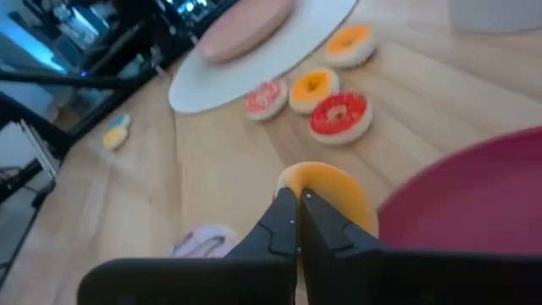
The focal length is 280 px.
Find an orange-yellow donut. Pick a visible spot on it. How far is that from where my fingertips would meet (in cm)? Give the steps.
Where the fingertips would meet: at (296, 201), depth ≈ 10.9 cm
Orange-yellow donut: at (317, 176), depth ≈ 11.2 cm
Ahead = object depth - fingertip depth = 11.2 - 10.9 = 0.3 cm
Right of the fingertips ≈ 0.9 cm
Down from the fingertips ≈ -1.0 cm
Distance = sqrt(ahead^2 + right^2 + down^2) = sqrt(0.3^2 + 0.9^2 + (-1.0)^2) = 1.4 cm
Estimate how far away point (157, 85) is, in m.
0.58
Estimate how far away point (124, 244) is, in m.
0.29
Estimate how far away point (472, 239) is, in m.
0.13
